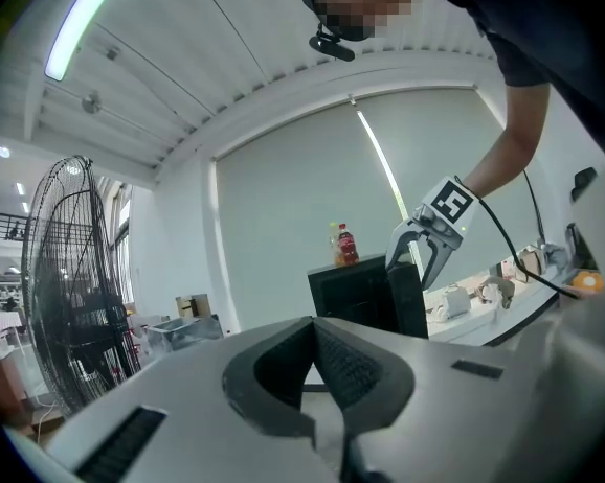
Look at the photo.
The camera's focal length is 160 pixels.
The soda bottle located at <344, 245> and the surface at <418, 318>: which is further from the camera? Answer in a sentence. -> Between the surface at <418, 318> and the soda bottle located at <344, 245>, the one that lies farther from the camera is the soda bottle located at <344, 245>.
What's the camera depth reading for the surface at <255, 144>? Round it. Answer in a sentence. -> Seen from the camera, the surface at <255, 144> lies at a depth of 159 cm.
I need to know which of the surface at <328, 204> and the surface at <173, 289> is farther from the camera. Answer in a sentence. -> Between the surface at <328, 204> and the surface at <173, 289>, the greater distance from the camera belongs to the surface at <173, 289>.
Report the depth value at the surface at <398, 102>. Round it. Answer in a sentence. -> Along the camera's viewing axis, the surface at <398, 102> is 114 cm out.
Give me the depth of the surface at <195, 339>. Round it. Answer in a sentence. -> The estimated depth of the surface at <195, 339> from the camera is 102 cm.
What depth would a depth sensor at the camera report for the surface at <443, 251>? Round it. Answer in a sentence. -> From where the picture was taken, the surface at <443, 251> is about 22 cm away.
